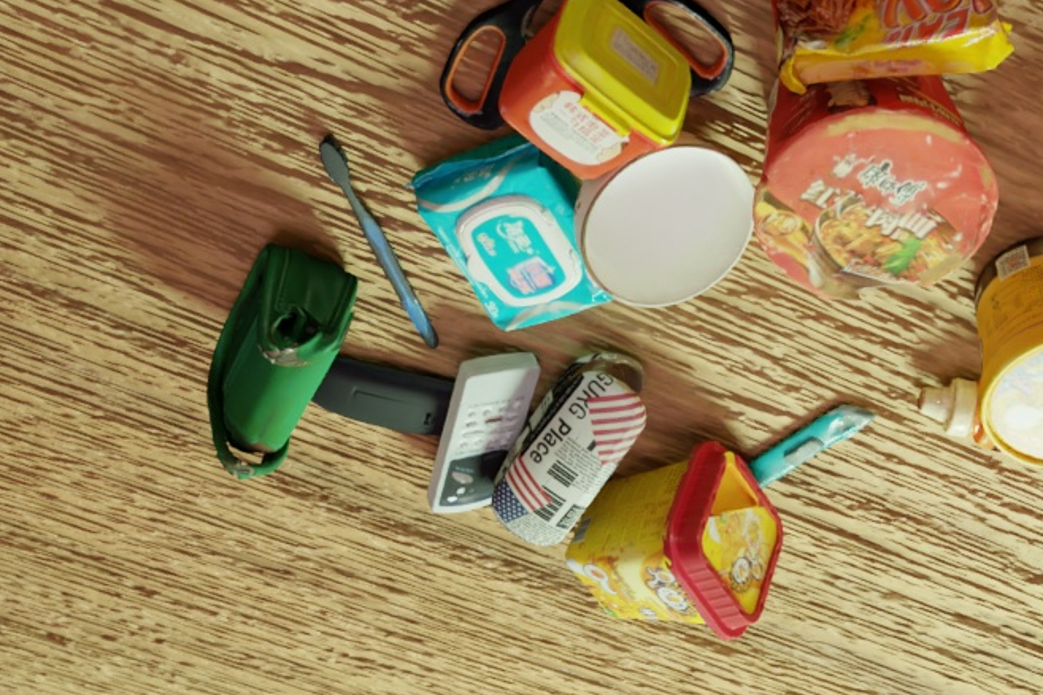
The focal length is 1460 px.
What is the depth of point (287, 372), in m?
0.92
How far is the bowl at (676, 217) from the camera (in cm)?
90.3
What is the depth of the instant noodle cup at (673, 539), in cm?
106.6
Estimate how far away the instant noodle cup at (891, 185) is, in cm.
85.7
